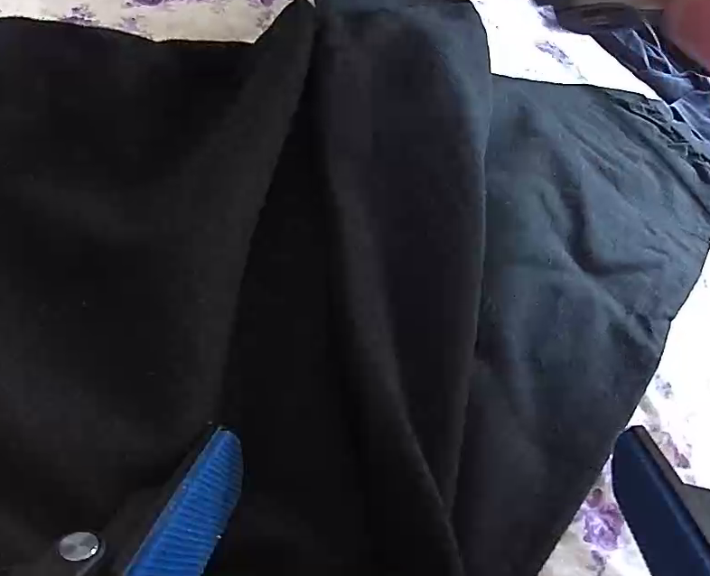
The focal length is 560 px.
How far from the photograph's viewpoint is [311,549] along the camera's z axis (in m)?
0.111

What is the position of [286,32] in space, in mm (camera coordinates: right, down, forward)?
(-26, -88, 179)

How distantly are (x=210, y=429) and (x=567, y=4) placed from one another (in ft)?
0.664

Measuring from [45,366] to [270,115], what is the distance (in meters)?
0.094

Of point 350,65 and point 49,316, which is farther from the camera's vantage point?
point 350,65

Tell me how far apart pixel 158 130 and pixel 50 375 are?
0.080m

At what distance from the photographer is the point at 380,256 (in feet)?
0.502

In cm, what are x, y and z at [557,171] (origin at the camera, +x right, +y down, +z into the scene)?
(9.9, -5.8, 25.6)

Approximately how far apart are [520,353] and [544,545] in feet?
0.206

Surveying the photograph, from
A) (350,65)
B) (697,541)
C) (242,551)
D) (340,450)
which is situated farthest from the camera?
(350,65)

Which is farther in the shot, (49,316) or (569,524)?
(569,524)

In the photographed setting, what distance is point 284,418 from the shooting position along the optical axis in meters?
0.126

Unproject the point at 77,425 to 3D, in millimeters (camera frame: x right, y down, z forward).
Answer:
(-57, 27, 100)

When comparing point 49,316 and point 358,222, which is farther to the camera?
point 358,222

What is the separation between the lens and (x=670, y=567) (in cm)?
7.2

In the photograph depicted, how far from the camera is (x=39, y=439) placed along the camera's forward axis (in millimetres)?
94

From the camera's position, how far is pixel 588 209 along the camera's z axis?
0.806 ft

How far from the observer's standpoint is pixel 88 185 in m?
0.132

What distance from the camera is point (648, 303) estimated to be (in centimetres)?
22.2

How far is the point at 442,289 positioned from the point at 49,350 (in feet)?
0.335

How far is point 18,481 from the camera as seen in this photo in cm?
9.0

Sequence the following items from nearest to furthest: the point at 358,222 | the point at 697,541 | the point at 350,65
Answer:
1. the point at 697,541
2. the point at 358,222
3. the point at 350,65

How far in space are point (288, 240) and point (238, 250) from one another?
0.84 inches
